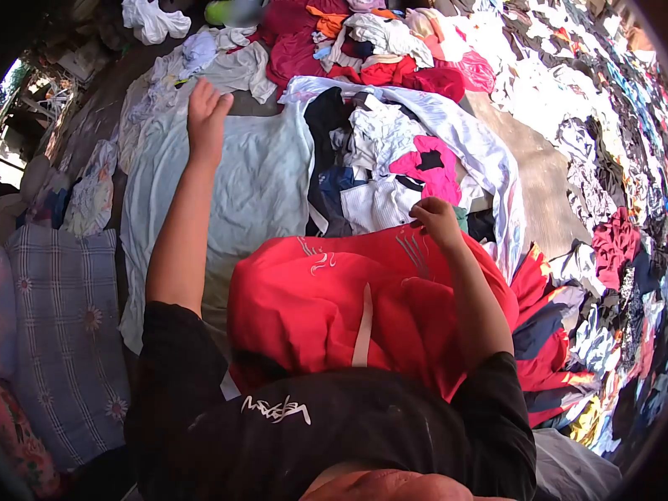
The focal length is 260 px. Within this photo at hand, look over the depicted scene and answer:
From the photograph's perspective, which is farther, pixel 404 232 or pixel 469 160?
pixel 469 160

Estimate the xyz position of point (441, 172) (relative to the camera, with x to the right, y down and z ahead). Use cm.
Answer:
(39.8, -27.6, 84.5)

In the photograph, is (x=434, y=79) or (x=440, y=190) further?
(x=434, y=79)

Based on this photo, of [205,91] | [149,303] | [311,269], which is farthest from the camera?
[311,269]

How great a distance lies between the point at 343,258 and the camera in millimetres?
716

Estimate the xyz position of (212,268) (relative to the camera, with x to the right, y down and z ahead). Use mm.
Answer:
(-547, 84, 1065)

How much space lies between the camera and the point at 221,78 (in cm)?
131.1

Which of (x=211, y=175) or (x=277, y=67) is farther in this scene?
(x=277, y=67)

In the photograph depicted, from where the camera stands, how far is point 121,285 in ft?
3.646

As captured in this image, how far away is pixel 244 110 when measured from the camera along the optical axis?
4.064 feet

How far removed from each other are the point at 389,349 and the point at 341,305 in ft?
0.525

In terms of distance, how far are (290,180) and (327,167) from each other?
0.566 feet

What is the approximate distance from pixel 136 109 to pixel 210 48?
78.3cm

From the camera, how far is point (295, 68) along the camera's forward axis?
1.165 m

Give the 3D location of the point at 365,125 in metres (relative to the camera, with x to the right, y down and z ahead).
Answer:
(0.127, -0.477, 0.895)

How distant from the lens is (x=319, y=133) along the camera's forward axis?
1007 millimetres

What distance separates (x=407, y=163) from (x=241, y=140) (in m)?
0.797

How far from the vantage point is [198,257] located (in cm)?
36.8

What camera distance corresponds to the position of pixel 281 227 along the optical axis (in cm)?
100.3

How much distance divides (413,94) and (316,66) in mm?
621

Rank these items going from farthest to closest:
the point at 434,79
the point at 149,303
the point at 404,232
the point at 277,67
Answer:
the point at 277,67, the point at 434,79, the point at 404,232, the point at 149,303

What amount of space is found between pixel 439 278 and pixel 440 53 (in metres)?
1.167

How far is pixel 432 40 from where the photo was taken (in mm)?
905
